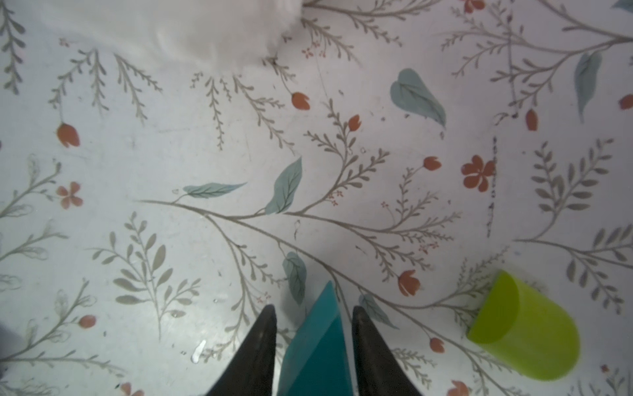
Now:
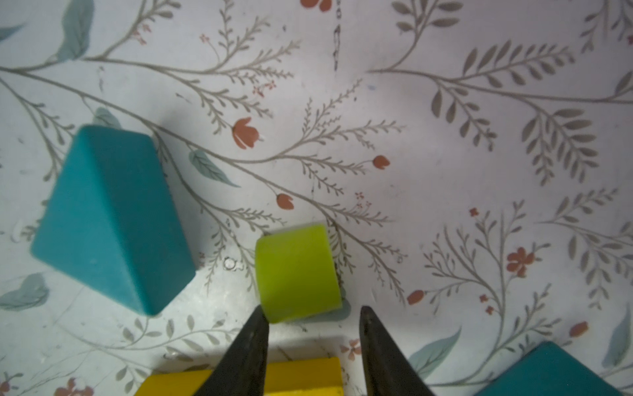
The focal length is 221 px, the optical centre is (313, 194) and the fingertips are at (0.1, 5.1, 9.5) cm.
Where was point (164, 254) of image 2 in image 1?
out of view
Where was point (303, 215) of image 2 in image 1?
[452, 359]
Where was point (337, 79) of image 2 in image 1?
[489, 244]
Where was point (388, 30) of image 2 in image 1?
[532, 209]
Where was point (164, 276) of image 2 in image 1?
out of view
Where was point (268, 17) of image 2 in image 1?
[437, 192]
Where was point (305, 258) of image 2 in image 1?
out of view
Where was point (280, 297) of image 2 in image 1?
out of view
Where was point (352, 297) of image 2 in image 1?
out of view
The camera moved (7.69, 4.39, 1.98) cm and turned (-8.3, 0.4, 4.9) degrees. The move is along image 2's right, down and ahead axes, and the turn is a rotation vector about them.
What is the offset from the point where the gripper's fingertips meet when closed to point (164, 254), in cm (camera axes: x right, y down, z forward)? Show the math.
Same point in image 1: out of view, so can't triangulate
Depth ≈ 8.2 cm
Right of the camera = (x - centre x) × depth / focal length = (164 - 313) × 8.2 / 221 = -5.5 cm
Down from the camera = (y - centre y) × depth / focal length = (254 - 194) × 8.2 / 221 = 2.2 cm
From the fingertips = (right, down, depth) - fingertips = (-5.5, 2.2, 8.2) - (0.1, 5.1, 9.5) = (-5.6, -2.9, -1.3) cm
Between the fingers? no
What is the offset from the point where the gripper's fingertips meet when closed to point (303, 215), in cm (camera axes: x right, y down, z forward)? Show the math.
Same point in image 1: (452, 359)
Lens distortion: small
Corrected for the turn = (452, 359) rotated by (8.3, -0.4, -4.9) degrees = (449, 302)
Parallax in x = 449 - 303 = 146 px
Pixels from centre = 449 - 313 = 136 px
Depth = (focal length × move right - pixels from centre × move ahead) / parallax = (221 × 7.69 - 136 × 1.98) / 146 = (1699.49 - 269.28) / 146 = 1430.21 / 146 = 9.8 cm
Right of the camera = (x - centre x) × depth / focal length = (303 - 313) × 9.8 / 221 = -0.4 cm
Down from the camera = (y - centre y) × depth / focal length = (215 - 194) × 9.8 / 221 = 0.9 cm
From the fingertips = (right, down, depth) - fingertips = (-0.4, 0.9, 9.8) - (0.1, 5.1, 9.5) = (-0.5, -4.2, 0.3) cm
Between the fingers? no
